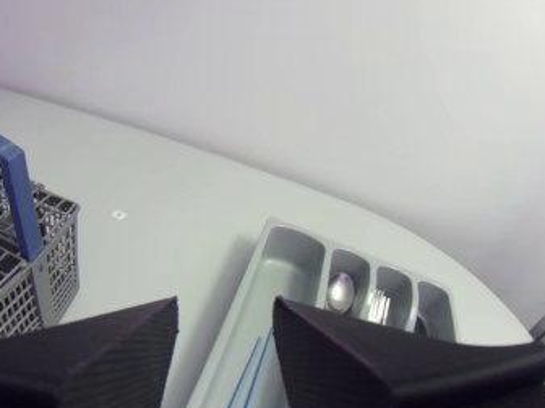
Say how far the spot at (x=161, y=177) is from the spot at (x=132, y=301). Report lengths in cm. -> 26.5 centimeters
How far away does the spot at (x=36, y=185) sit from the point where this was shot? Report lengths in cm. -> Somewhere near 29.4 centimeters.
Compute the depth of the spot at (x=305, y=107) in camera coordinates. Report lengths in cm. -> I'd estimate 65.1 centimeters.
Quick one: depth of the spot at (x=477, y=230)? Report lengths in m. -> Close to 0.712 meters.
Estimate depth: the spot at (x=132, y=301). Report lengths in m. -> Its depth is about 0.375 meters.
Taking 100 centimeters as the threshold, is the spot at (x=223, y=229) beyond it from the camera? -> No
